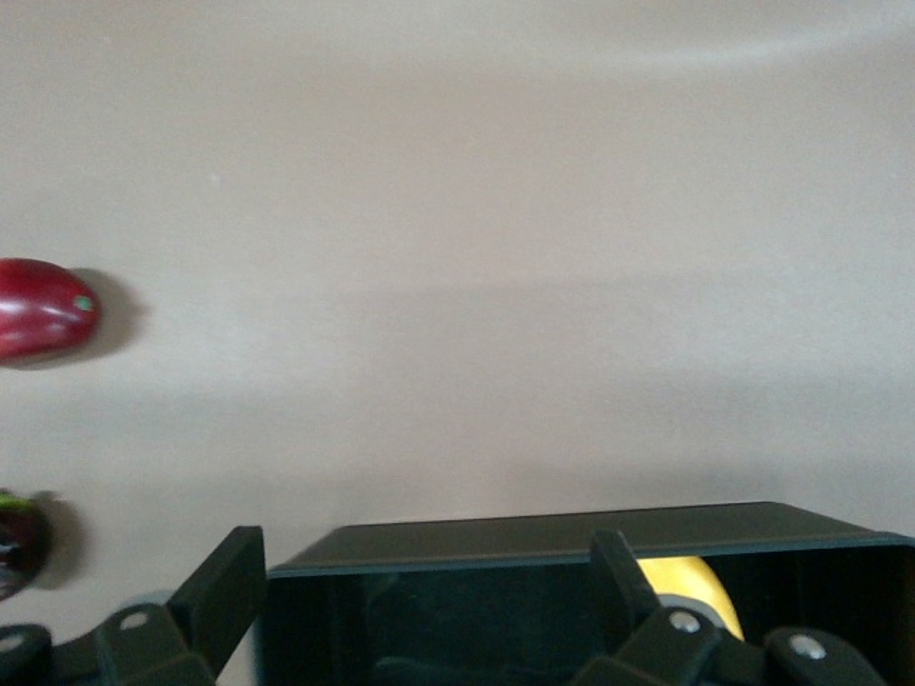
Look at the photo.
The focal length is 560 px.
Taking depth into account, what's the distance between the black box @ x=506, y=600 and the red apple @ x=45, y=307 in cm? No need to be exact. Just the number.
34
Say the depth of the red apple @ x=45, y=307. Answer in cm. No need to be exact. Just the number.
33
